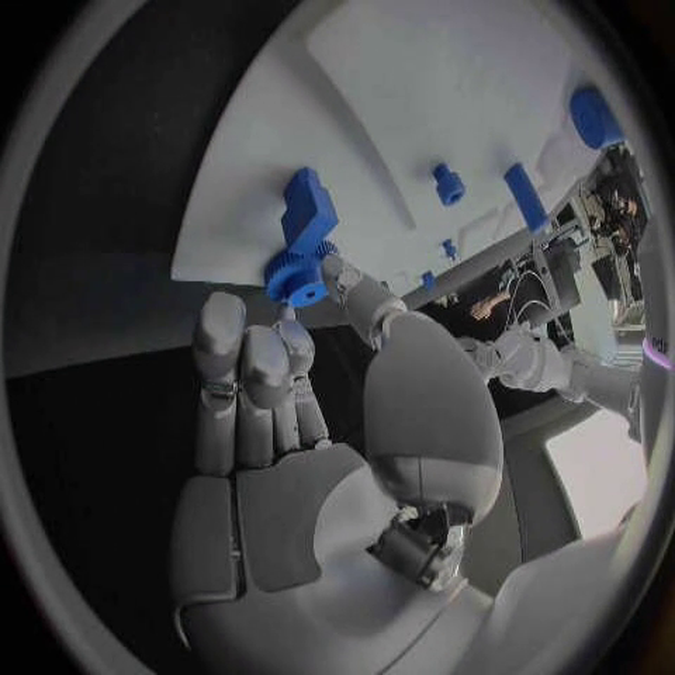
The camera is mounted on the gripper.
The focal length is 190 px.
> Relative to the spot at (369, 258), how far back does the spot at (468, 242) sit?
0.027 m.
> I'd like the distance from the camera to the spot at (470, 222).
0.165 m.
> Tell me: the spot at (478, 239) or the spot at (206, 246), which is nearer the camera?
The spot at (206, 246).
